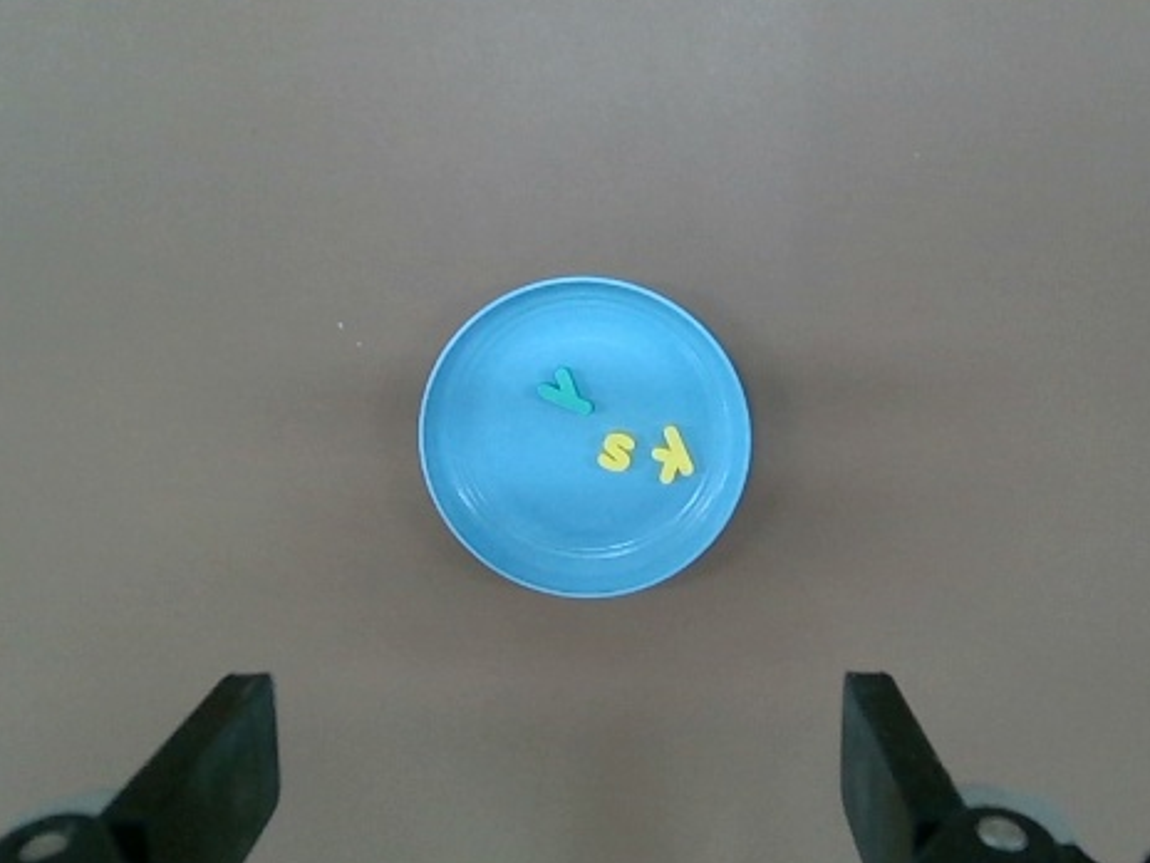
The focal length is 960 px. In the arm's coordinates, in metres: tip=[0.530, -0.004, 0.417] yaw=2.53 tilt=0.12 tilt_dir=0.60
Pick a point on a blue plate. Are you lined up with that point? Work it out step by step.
Blue plate: at (583, 437)
Where the gripper would land: (634, 297)
Error right in the picture ≈ -0.034 m
Error up in the picture ≈ -0.090 m
Picture right, in the arm's axes = (cos(yaw), sin(yaw)) = (cos(2.53), sin(2.53)) = (-0.819, 0.574)
Picture up, in the arm's axes = (-sin(yaw), cos(yaw)) = (-0.574, -0.819)
Move = error right × picture right + error up × picture up = -0.034 × (-0.819, 0.574) + (-0.090) × (-0.574, -0.819) = (0.080, 0.054) m
New position = tip + move = (0.530, -0.004) + (0.080, 0.054) = (0.610, 0.050) m
Distance to move = √(0.080² + 0.054²) = 0.097 m
Lined up (within 0.02 m)? 0.097 ≥ 0.02, so no
